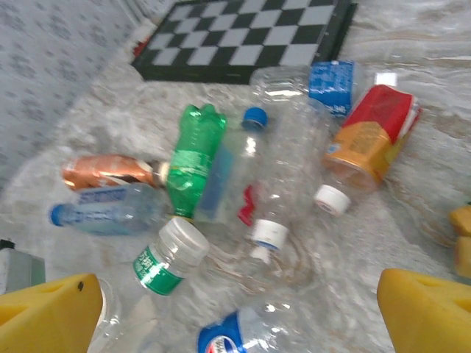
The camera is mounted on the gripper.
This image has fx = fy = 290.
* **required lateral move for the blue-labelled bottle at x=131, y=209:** left
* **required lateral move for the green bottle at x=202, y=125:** left
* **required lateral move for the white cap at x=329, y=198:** right
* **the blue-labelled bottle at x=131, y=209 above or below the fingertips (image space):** above
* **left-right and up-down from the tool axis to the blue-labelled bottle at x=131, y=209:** 12.0 cm to the left, 10.1 cm down
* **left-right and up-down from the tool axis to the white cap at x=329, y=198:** 8.5 cm to the right, 6.0 cm down
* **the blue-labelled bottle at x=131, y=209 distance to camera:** 32.7 cm
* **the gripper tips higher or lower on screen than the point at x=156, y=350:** higher
